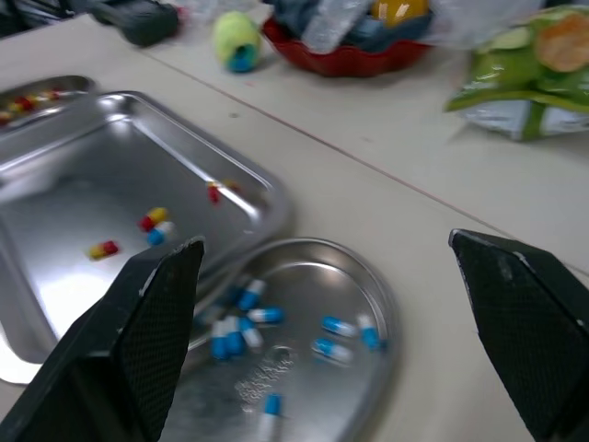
Which would the camera see as farther away: pixel (50, 214) or pixel (510, 326)?
1. pixel (50, 214)
2. pixel (510, 326)
Answer: 1
Which would the camera see as farther away: pixel (536, 382) or pixel (178, 51)?
1. pixel (178, 51)
2. pixel (536, 382)
Answer: 1
Which would the camera see as farther away: pixel (237, 273) or pixel (189, 86)?
1. pixel (189, 86)
2. pixel (237, 273)
Answer: 1
camera to pixel (245, 254) distance pls
1. 9.1in
2. 15.3in
3. 3.2in
4. 5.4in
Answer: 1
How far apart, point to point, are pixel (536, 382) and pixel (178, 51)?
1. 71.2in
2. 124.6in
3. 40.7in
4. 23.3in
Answer: 4
